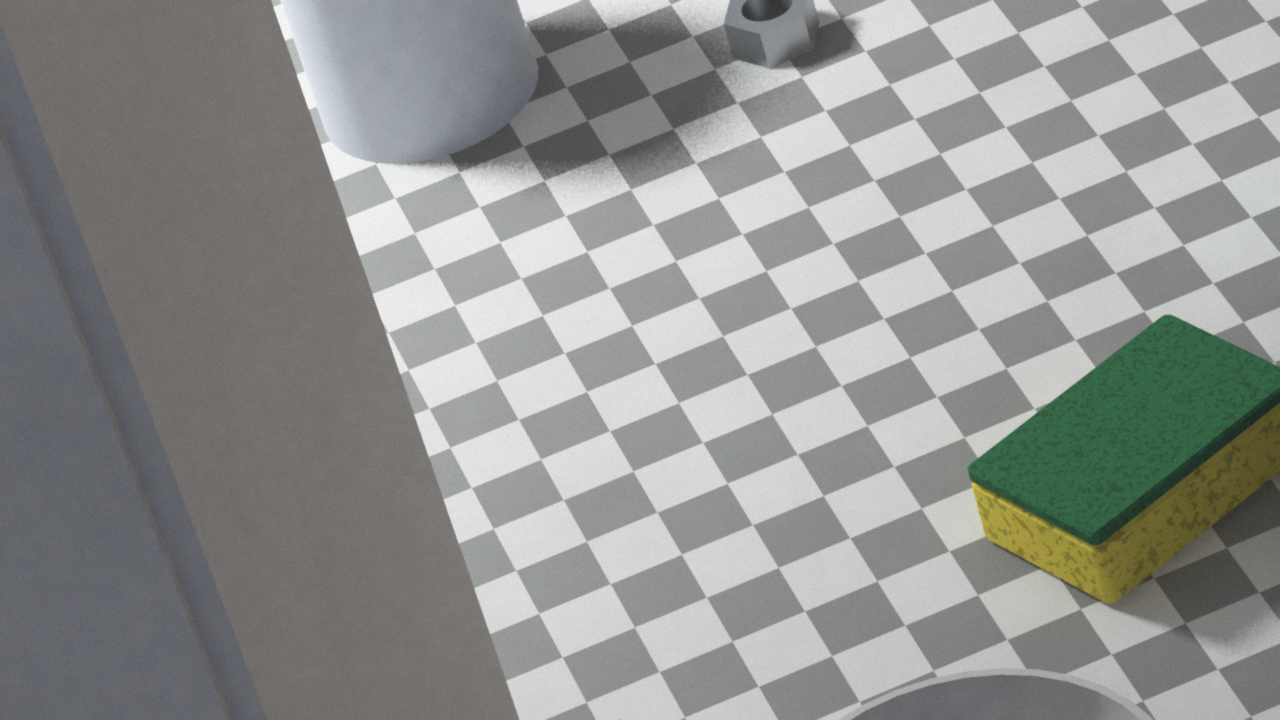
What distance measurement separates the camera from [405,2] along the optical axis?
207.7 cm

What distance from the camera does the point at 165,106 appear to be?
1319 mm

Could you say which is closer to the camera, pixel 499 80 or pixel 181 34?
pixel 181 34

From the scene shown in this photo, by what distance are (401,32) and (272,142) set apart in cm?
66.5

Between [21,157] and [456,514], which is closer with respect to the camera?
[21,157]

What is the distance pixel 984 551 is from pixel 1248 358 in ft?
0.364

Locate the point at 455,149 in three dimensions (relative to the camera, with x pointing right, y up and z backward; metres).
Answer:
(-0.072, 0.082, -2.119)

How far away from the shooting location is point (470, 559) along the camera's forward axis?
6.304 ft

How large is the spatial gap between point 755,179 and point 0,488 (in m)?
0.819

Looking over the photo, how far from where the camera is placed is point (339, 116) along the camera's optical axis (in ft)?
6.964

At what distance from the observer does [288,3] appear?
2100mm

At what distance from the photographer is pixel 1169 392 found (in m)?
1.847

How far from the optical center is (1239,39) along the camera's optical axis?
2053mm

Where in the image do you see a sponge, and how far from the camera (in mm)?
[1133, 459], 1824 mm

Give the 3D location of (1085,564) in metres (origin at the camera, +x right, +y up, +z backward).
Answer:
(0.148, -0.068, -1.814)

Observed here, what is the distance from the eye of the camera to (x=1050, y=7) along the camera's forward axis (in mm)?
2099

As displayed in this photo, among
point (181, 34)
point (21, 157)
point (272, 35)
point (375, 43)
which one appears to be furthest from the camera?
point (375, 43)

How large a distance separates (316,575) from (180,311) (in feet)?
0.375
